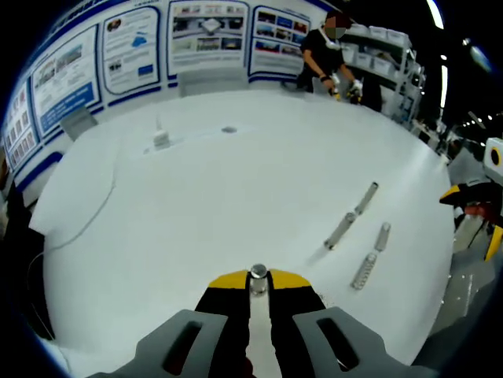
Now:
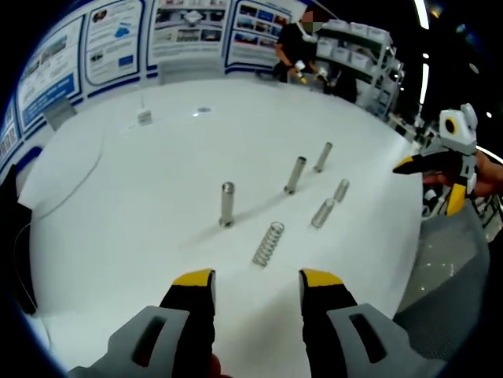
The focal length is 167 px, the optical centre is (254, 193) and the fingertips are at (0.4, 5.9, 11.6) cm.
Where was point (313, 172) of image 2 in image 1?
[354, 215]
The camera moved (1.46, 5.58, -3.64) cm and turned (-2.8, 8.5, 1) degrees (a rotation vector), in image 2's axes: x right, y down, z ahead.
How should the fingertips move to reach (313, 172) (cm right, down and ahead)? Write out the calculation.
In image 1: (354, 215)
Lens distortion: too large to triangulate
Depth by eye ≈ 28.6 cm
Right of the camera ≈ 10.6 cm
Down from the camera ≈ -3.8 cm
Offset = (right, down, depth) − fingertips = (10.6, -3.8, 28.6) − (0.4, 5.9, 11.6) = (10.2, -9.7, 17.0) cm
Is that point where the fingertips would close? no
